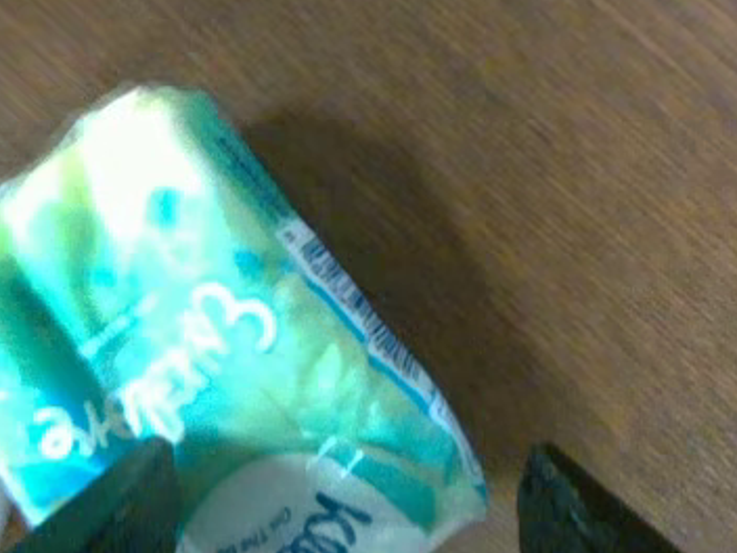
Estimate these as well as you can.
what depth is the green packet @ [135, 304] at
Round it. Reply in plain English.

I'd estimate 9 cm.

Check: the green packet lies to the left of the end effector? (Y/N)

Y

